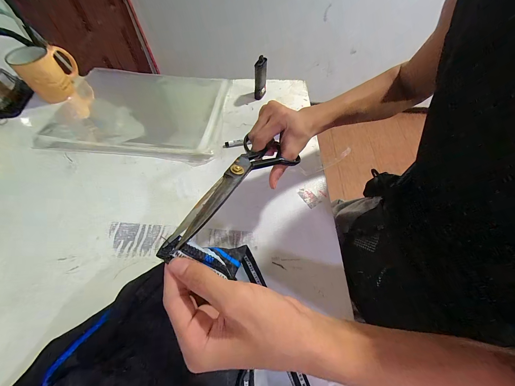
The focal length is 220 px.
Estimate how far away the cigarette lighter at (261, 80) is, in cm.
53.8
